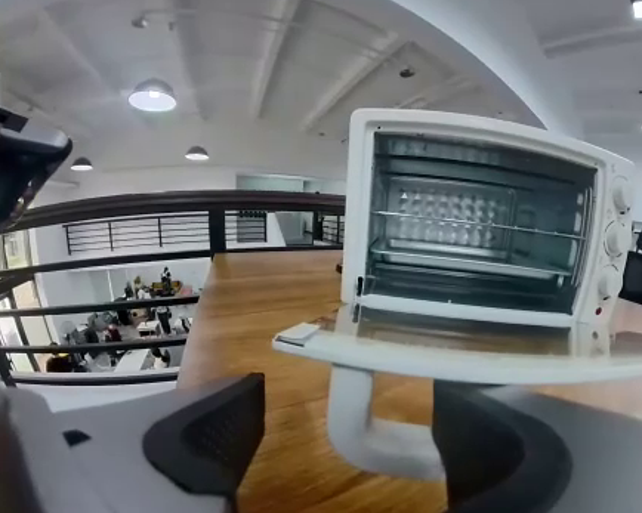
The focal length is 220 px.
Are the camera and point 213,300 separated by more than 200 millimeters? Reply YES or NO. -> YES
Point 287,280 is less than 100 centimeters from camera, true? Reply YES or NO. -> YES
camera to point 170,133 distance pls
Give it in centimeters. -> Depth: 458 centimeters.
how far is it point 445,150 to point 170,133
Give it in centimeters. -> It comes to 642 centimeters.
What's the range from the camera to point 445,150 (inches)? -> 10 inches, roughly.
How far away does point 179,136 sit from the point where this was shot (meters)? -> The camera is 4.72 meters from point 179,136.
